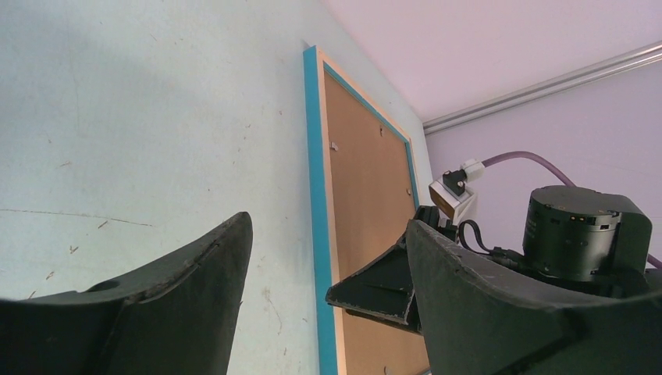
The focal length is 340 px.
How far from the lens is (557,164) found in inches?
29.84

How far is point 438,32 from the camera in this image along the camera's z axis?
1.971 feet

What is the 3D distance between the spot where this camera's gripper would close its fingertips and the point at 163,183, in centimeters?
13.9

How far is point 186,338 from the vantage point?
83 millimetres

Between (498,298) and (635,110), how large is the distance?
89.2 cm

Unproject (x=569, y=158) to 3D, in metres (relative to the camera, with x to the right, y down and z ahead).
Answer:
(0.530, -0.068, 0.744)

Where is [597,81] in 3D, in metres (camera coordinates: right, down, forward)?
(0.596, -0.241, 0.746)

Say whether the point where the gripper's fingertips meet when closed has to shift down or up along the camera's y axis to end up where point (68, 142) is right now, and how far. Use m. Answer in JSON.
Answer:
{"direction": "up", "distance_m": 0.043}

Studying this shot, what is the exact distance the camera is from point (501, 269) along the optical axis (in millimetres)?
90

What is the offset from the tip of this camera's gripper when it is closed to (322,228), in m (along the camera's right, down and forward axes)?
(-0.010, 0.024, 0.205)

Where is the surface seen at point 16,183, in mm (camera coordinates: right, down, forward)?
(-154, -2, 161)

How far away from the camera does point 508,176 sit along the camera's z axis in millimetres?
803

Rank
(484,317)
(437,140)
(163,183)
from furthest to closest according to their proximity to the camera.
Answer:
(437,140), (163,183), (484,317)

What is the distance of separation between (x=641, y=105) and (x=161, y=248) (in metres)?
0.92

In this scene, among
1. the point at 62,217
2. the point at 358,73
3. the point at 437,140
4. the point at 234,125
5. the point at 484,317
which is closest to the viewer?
the point at 484,317

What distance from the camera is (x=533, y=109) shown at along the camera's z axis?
803mm

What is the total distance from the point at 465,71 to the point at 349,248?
526 millimetres

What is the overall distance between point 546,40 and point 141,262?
0.77 metres

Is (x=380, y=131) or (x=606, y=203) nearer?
(x=606, y=203)

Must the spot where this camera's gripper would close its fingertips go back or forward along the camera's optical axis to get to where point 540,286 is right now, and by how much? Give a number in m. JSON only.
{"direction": "back", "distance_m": 0.072}

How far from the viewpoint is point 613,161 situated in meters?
0.70

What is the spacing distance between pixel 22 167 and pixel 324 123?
0.29 meters

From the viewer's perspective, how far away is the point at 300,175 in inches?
14.44

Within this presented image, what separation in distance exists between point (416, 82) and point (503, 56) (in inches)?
6.97

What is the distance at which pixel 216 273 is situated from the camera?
0.341 feet

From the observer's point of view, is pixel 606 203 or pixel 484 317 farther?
pixel 606 203

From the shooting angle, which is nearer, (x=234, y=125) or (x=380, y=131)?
(x=234, y=125)
